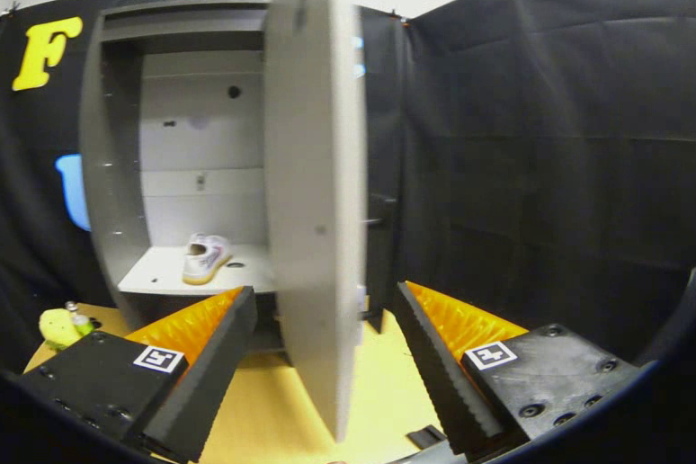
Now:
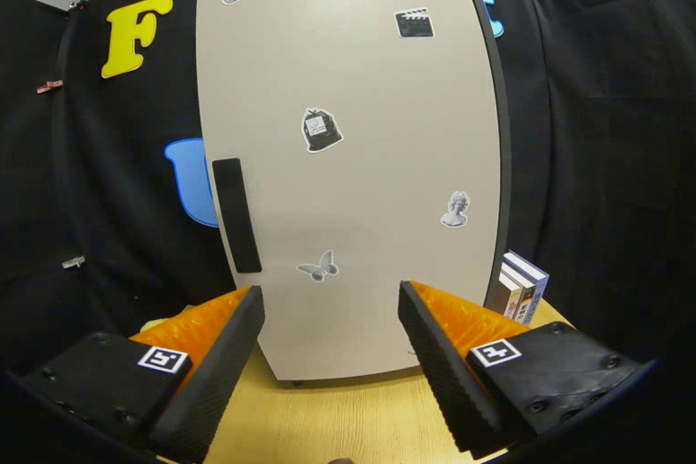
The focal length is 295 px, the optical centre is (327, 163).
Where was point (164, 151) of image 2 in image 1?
[55, 163]
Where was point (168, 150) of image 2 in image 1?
[59, 162]
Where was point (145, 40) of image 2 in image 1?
[52, 60]
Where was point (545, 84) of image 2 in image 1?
[398, 123]
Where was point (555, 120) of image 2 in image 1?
[403, 155]
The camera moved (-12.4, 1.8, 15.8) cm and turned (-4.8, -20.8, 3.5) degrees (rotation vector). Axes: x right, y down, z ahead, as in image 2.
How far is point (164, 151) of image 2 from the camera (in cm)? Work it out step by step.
Match in image 1: (55, 163)
Lens distortion: too large to triangulate
Depth ≈ 77.4 cm
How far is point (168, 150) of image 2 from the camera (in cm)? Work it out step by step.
Match in image 1: (59, 162)
Lens distortion: too large to triangulate
Depth ≈ 76.1 cm
